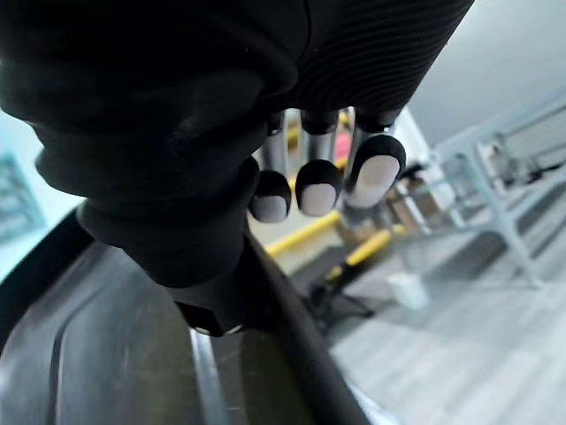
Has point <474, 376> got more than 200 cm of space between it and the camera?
No.
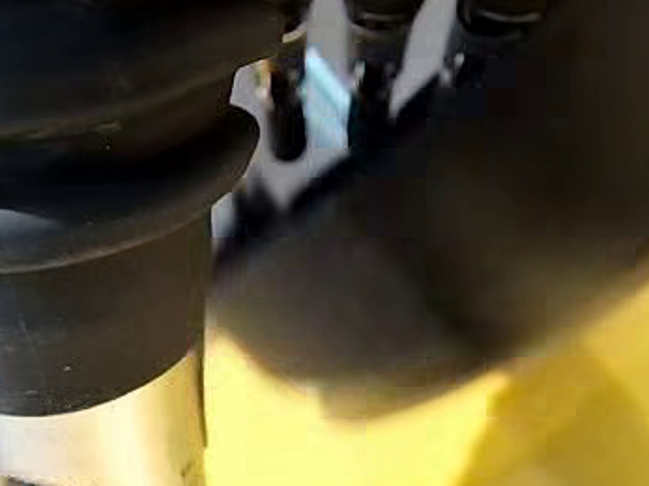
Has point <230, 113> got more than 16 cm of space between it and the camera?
No.
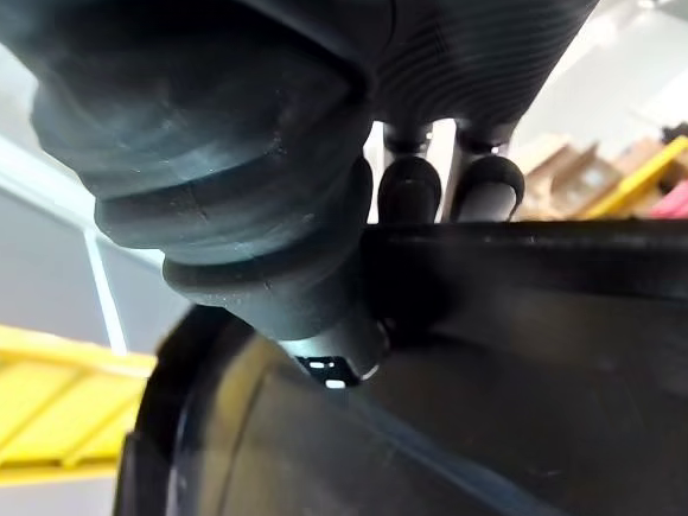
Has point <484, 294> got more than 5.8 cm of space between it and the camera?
Yes.
